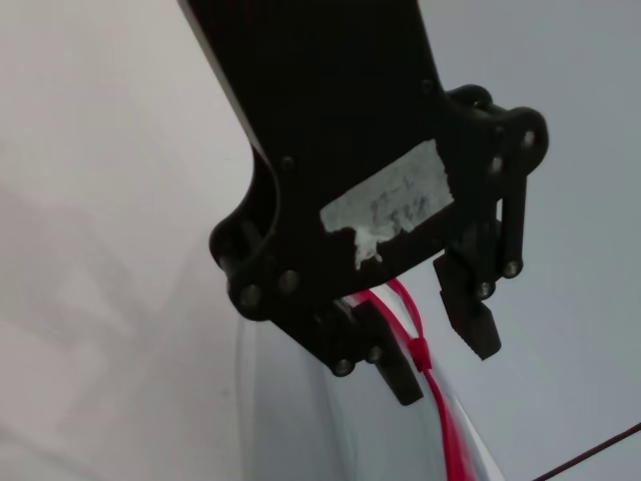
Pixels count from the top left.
Prompt: Range to pixel <408, 220>?
[1] 150 mm
[2] 243 mm
[3] 93 mm
Response: [3]

Prompt: Range to pixel <248, 208>?
[1] 149 mm
[2] 94 mm
[3] 235 mm
Response: [2]

Prompt: How much distance separates the camera from pixel <344, 233>?
[1] 182 mm
[2] 371 mm
[3] 753 mm
[4] 90 mm
Response: [4]

